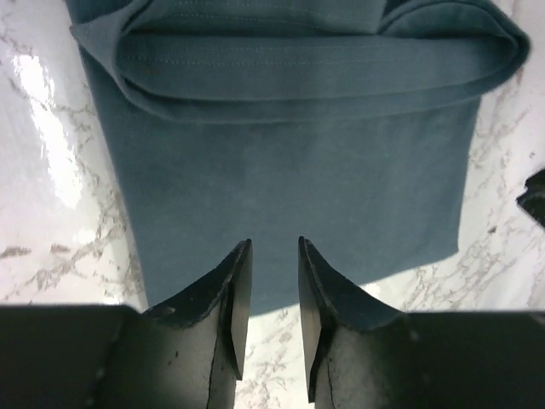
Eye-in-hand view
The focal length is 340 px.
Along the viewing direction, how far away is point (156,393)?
About 4.6 cm.
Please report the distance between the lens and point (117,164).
About 15.5 cm.
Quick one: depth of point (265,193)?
About 18.9 cm.
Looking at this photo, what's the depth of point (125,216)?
About 18.4 cm.
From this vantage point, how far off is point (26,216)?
About 16.4 cm.
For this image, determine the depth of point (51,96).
About 14.5 cm.
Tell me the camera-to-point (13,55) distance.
About 13.4 cm.
